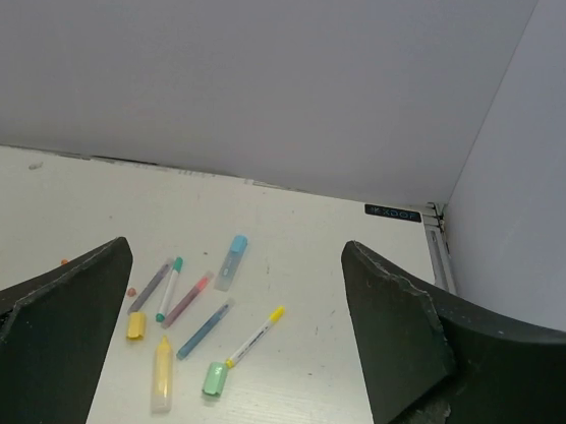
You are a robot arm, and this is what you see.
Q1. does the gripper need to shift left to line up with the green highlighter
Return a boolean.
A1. True

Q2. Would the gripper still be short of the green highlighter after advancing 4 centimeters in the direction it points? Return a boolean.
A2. True

